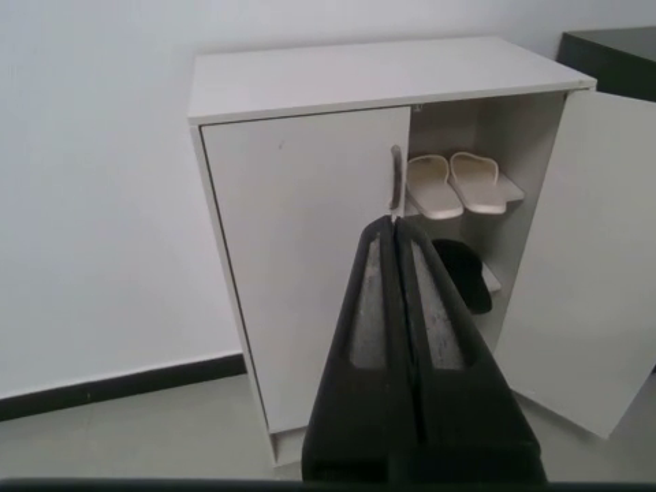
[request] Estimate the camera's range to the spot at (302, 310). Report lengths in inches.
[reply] 26.1 in, roughly.
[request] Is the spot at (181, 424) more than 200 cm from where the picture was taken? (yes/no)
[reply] No.
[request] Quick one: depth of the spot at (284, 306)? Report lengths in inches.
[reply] About 25.6 in from the camera.
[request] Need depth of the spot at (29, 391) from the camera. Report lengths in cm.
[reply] Depth: 103.5 cm.
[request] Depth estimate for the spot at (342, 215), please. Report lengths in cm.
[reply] 58.0 cm, roughly.
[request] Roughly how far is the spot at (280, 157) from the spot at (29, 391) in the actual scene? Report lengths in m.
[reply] Looks like 0.917 m.
